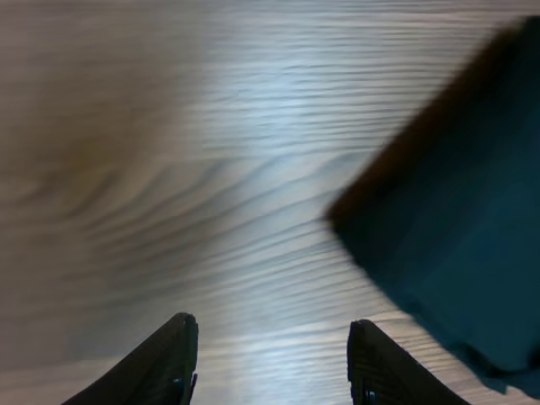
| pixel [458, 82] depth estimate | 23.3 cm |
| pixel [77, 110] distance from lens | 20.0 cm |
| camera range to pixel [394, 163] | 23.9 cm |
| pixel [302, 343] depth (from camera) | 25.9 cm |
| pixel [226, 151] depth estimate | 21.8 cm |
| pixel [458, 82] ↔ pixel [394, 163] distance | 6.6 cm |
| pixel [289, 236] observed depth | 23.8 cm |
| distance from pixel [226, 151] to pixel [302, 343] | 14.5 cm |
